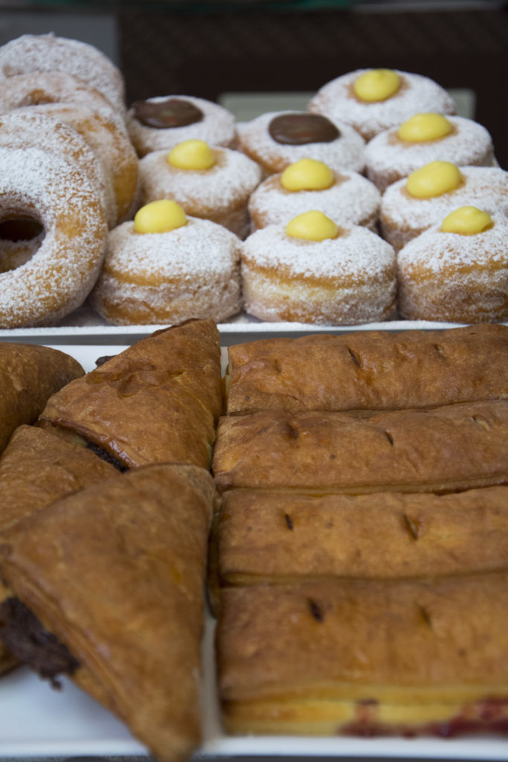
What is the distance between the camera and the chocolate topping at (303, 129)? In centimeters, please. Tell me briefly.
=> Approximately 69.8cm.
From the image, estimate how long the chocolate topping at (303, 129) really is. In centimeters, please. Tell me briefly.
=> I'd guess 4.7cm.
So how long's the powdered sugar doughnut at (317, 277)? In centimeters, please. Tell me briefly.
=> Around 8.5cm, longest side.
